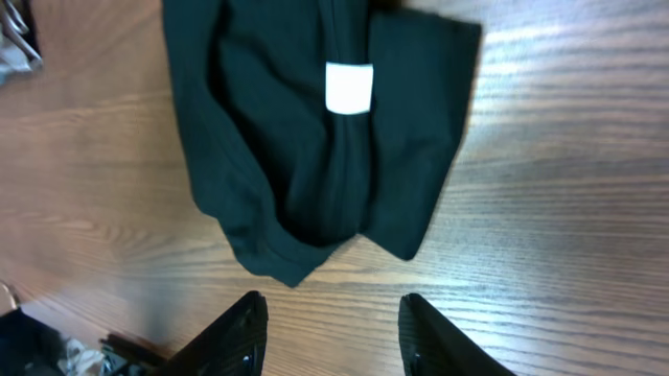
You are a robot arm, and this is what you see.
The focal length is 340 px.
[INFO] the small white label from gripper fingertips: 13.9 centimetres
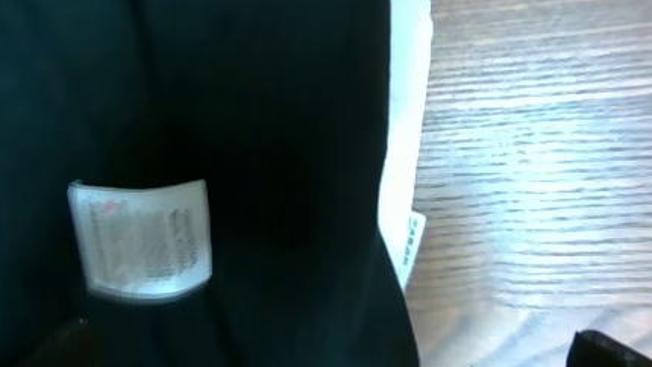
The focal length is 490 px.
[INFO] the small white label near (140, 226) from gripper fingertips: 5.2 centimetres
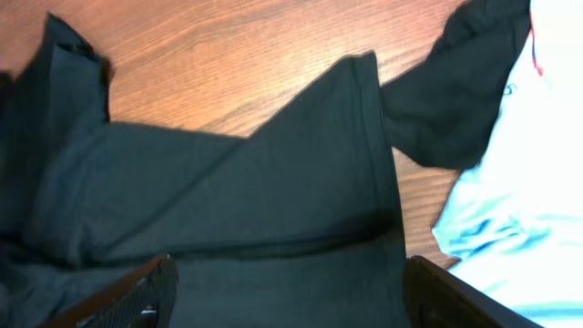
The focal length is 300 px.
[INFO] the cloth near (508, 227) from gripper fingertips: 25.7 centimetres
